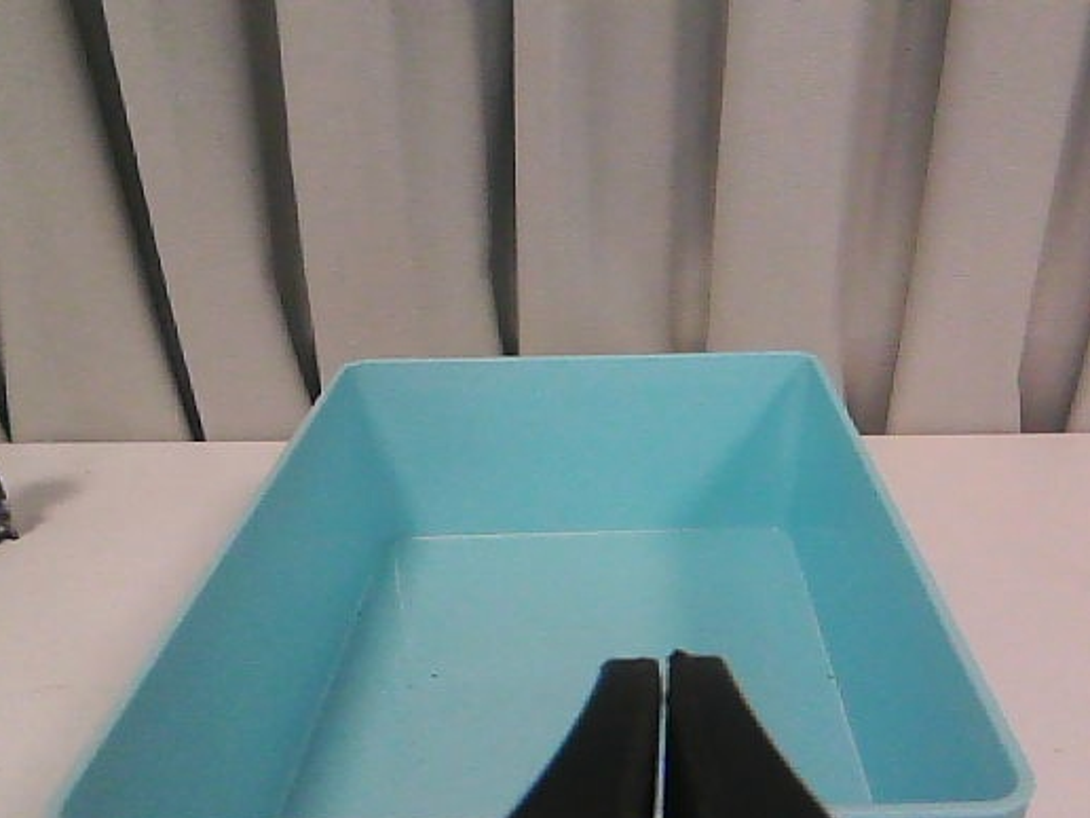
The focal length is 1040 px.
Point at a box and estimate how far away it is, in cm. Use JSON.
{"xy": [541, 375], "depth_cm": 53.1}
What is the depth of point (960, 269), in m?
0.64
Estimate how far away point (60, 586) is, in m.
0.53
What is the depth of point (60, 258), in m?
0.62
